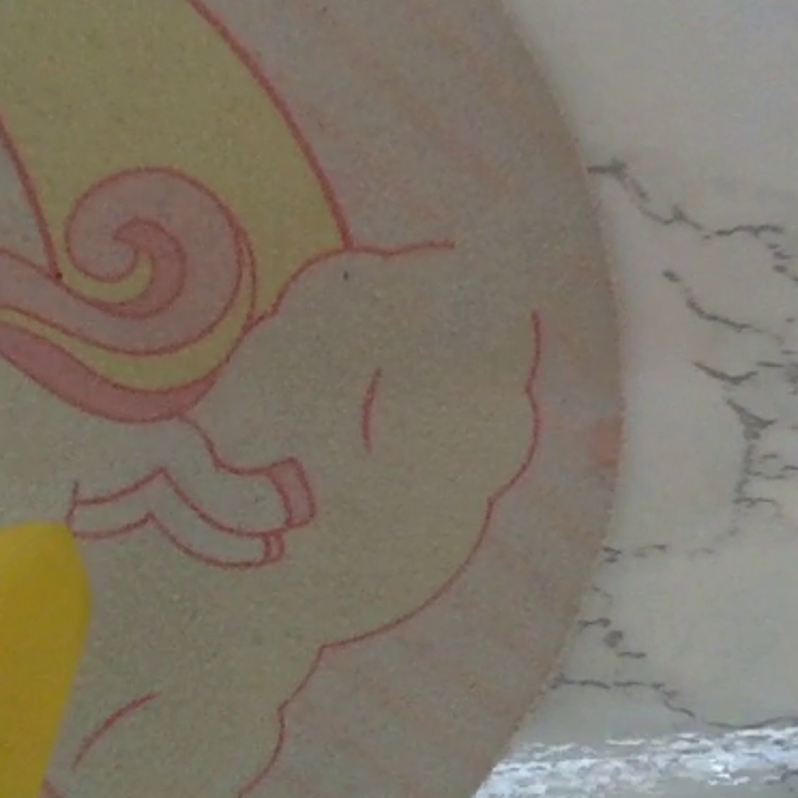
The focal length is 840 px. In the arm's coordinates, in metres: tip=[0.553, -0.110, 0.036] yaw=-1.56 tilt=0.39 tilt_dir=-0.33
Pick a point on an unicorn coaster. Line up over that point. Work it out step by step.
Unicorn coaster: at (194, 228)
Where the gripper would land: (439, 517)
Error right in the picture: about -0.030 m
Error up in the picture: about 0.037 m
Picture right, in the arm's axes = (cos(yaw), sin(yaw)) = (cos(-1.56), sin(-1.56)) = (0.011, -1.000)
Picture up, in the arm's axes = (-sin(yaw), cos(yaw)) = (1.000, 0.011)
Move = error right * picture right + error up * picture up = -0.030 * (0.011, -1.000) + 0.037 * (1.000, 0.011) = (0.037, 0.030) m
Target = tip + move = (0.553, -0.110) + (0.037, 0.030) = (0.590, -0.080) m
Length of the move = sqrt(0.037^2 + 0.030^2) = 0.048 m
Already lined up (within 0.02 m)? 0.048 >= 0.02, so no
